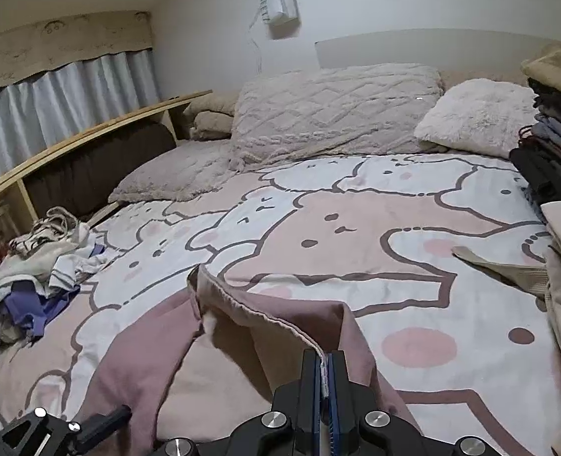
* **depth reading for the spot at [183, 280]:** 448 millimetres
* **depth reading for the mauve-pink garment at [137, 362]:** 214 millimetres
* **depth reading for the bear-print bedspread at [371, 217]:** 468 millimetres
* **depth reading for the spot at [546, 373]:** 145 millimetres
